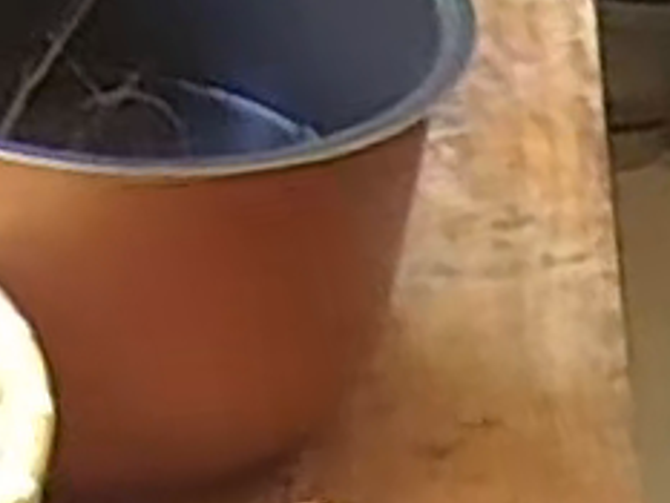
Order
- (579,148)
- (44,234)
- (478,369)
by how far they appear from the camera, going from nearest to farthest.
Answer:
1. (44,234)
2. (478,369)
3. (579,148)

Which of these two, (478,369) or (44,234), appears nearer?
(44,234)

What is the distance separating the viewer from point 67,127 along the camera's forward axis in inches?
28.65

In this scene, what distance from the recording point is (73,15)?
2.376 ft

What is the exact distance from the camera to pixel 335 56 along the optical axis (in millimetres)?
737

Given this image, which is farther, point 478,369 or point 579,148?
point 579,148

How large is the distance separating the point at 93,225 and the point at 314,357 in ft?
0.363

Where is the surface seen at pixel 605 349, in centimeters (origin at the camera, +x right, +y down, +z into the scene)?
(10.3, 3.8, 74.0)

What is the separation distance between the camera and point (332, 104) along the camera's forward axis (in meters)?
0.748

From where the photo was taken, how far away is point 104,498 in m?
0.605

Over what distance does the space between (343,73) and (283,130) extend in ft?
0.107

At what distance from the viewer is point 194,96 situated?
746 mm

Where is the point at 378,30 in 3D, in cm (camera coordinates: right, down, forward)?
(1.6, -8.4, 72.9)

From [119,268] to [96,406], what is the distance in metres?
0.054

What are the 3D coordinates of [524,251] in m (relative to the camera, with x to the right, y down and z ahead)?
(0.078, 0.000, 0.795)

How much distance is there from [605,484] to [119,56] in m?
0.245

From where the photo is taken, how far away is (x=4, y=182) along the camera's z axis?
0.518m

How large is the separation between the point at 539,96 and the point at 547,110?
0.015 m

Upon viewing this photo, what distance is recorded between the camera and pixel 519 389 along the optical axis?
0.713 meters

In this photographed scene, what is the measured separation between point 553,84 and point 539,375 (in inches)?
8.96

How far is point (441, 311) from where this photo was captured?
2.459 ft

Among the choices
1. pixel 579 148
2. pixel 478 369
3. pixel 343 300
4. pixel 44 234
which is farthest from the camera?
pixel 579 148
